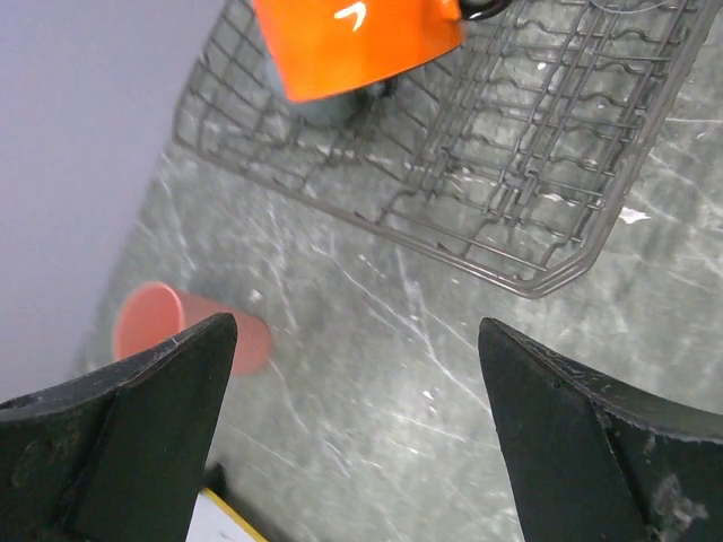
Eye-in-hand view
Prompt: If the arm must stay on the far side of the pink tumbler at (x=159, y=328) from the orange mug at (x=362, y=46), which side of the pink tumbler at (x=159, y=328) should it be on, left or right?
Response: left

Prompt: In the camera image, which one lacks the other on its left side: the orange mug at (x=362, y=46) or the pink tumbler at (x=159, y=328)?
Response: the pink tumbler

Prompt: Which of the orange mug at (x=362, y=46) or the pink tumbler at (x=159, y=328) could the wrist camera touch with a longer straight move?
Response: the pink tumbler

